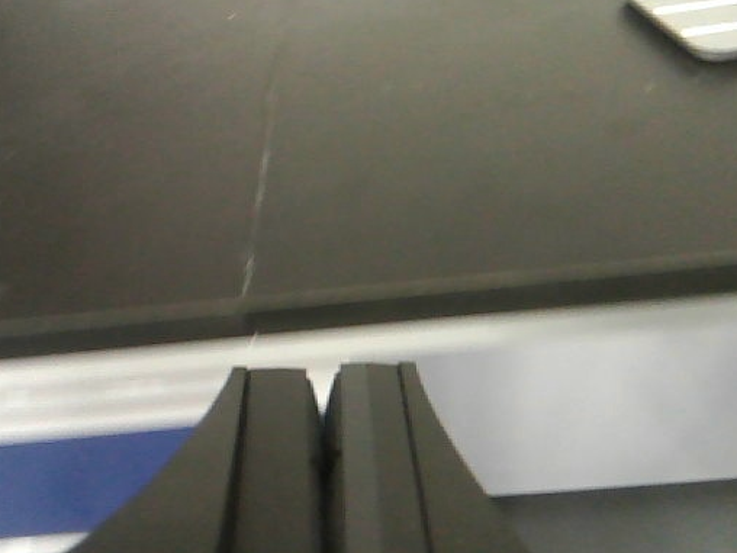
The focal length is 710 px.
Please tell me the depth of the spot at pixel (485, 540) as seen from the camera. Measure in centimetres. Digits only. 8.0
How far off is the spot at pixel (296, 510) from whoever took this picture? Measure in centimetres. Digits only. 8.8
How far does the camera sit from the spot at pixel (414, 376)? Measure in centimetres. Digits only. 11.6
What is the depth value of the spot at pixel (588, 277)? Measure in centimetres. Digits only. 33.6
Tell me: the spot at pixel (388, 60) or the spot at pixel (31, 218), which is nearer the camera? spot at pixel (31, 218)
